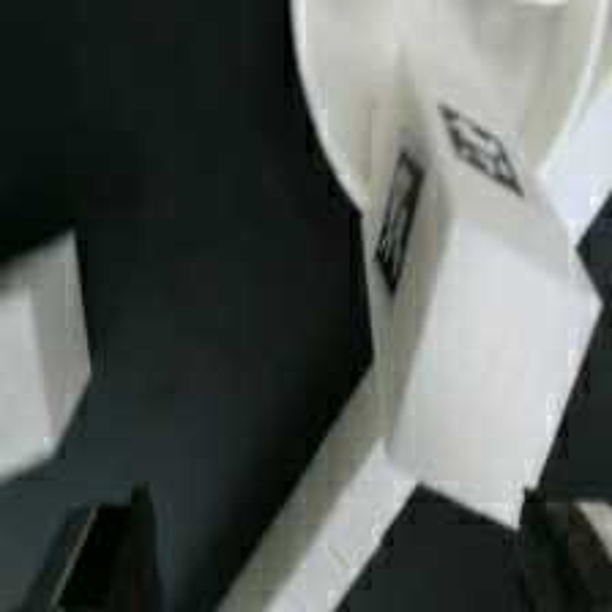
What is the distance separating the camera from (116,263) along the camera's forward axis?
0.174 meters

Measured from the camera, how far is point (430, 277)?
9.2cm

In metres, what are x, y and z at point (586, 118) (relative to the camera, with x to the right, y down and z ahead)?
(0.094, -0.035, 0.147)

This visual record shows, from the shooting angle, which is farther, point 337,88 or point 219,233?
point 219,233

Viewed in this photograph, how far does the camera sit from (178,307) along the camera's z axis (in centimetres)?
18.1

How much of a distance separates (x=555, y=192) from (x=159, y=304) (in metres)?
0.153

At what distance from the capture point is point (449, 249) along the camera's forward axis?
0.287 ft

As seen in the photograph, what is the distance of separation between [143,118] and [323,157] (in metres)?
0.069

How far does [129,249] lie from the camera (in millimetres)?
174

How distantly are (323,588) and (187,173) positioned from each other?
0.110 m

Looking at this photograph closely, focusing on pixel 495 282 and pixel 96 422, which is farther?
pixel 96 422

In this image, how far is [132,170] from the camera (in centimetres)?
16.7

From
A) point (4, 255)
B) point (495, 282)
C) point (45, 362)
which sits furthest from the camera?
point (4, 255)

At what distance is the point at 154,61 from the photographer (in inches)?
6.27

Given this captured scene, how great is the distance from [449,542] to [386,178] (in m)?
0.134

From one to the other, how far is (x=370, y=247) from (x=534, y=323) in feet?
0.174

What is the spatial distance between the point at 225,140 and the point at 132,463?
9.3 cm

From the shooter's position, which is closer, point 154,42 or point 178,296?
point 154,42

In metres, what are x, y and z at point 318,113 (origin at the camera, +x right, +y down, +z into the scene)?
(0.003, -0.034, 0.141)

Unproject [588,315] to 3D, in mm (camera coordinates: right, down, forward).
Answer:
(59, 2, 92)

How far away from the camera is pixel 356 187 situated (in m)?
0.147

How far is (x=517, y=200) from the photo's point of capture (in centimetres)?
10.3

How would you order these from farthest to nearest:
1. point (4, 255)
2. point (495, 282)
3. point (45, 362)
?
1. point (4, 255)
2. point (45, 362)
3. point (495, 282)
